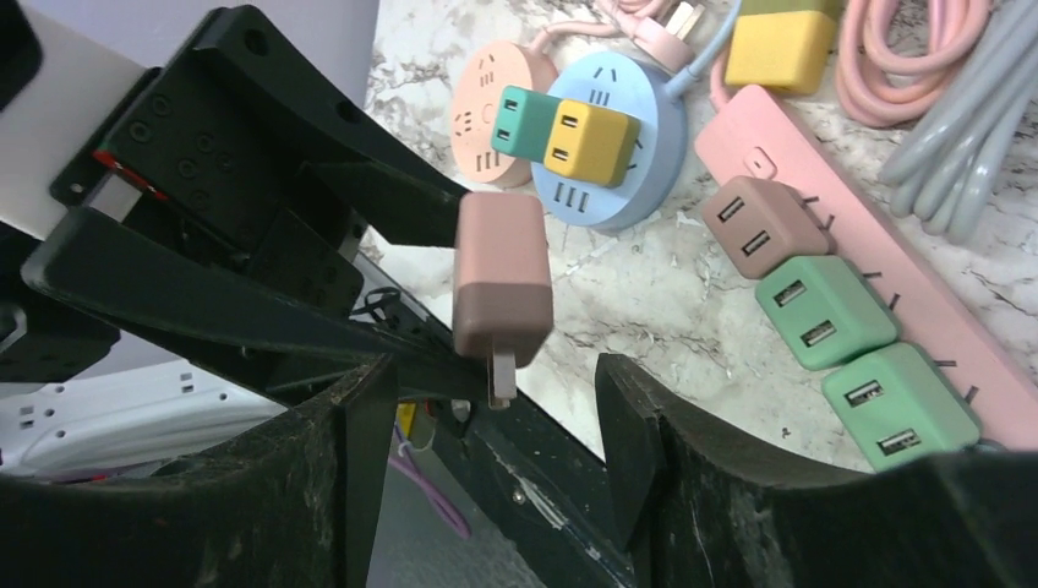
grip width for the plug (centimeters) = 2.7
measured depth of the mauve adapter (centimeters) = 20.8
depth of the plug (centimeters) = 14.8
which farther the peach round socket at pixel [479, 115] vs the round blue socket at pixel [597, 207] = peach round socket
the plug overall length (centimeters) = 6.3
